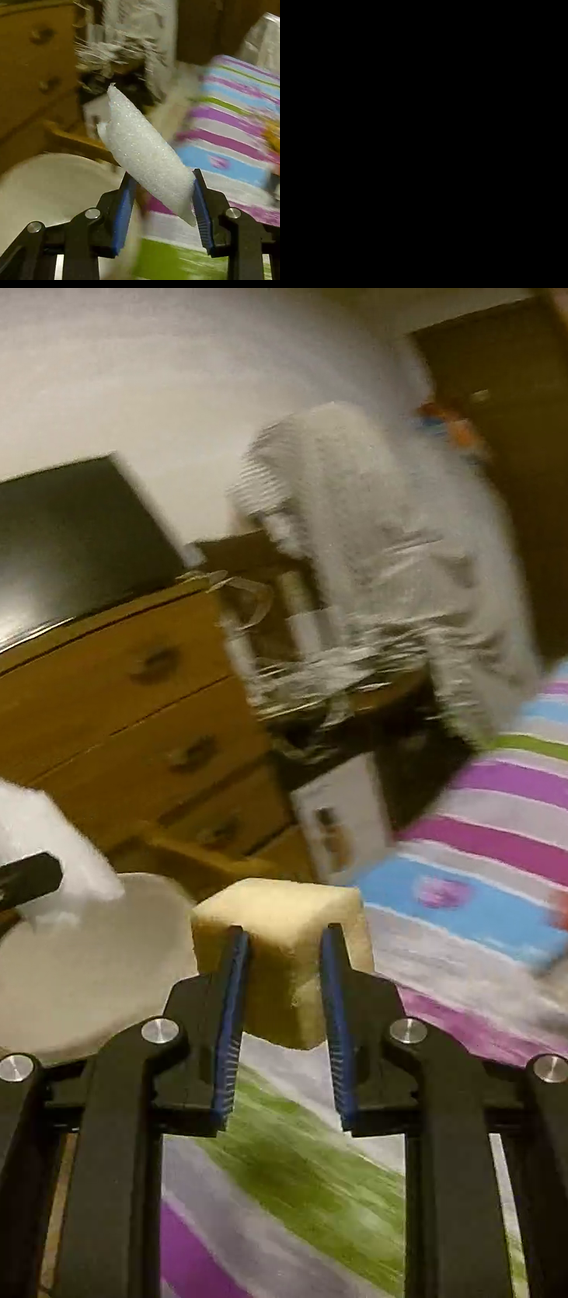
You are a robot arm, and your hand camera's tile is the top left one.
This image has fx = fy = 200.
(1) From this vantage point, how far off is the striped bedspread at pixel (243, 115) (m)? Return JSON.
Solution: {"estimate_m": 0.555}
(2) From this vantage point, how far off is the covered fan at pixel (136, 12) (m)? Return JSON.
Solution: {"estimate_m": 1.138}
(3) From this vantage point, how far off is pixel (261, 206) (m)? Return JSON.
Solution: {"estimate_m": 0.300}
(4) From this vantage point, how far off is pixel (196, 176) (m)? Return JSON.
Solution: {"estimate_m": 0.109}
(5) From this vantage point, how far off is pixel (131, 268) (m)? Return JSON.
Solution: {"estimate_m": 0.229}
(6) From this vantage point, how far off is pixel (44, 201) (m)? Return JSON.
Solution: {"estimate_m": 0.367}
